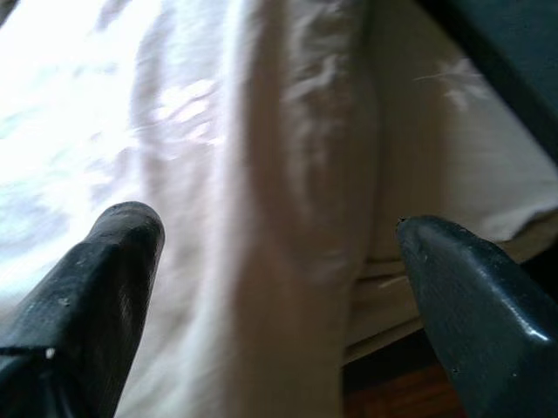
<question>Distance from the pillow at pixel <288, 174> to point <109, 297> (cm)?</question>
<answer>12.8</answer>
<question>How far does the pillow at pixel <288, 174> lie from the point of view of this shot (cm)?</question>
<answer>18.2</answer>
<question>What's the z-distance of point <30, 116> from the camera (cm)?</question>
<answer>25.3</answer>
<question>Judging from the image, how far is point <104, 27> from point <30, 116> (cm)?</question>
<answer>9.3</answer>
